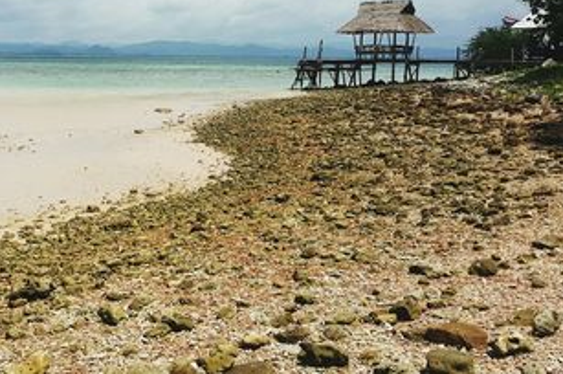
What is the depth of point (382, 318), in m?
7.314
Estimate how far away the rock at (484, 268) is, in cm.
859.4
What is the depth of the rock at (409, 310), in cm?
735.4
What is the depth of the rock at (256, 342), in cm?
691.6
